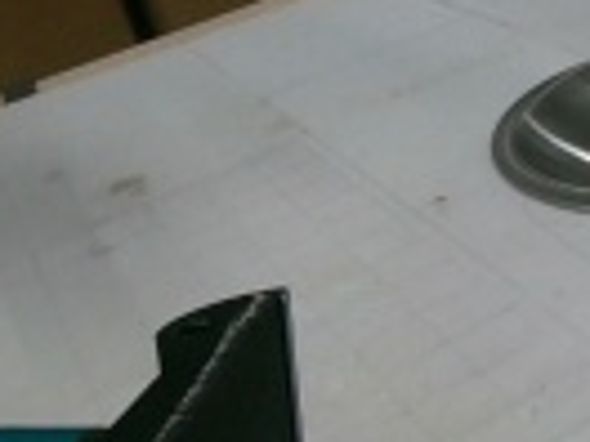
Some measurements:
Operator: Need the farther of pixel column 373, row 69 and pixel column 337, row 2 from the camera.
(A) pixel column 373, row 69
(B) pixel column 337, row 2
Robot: B
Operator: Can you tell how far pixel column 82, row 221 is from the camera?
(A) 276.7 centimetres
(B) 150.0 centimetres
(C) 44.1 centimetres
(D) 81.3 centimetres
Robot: C
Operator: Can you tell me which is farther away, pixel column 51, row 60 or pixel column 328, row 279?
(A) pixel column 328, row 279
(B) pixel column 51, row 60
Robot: B
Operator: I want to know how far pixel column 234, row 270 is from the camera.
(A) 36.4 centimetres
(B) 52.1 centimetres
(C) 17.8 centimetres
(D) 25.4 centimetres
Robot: A
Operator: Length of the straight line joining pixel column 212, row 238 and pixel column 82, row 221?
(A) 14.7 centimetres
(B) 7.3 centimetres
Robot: B
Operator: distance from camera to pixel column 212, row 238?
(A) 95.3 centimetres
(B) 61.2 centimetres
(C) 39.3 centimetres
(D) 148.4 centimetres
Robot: C
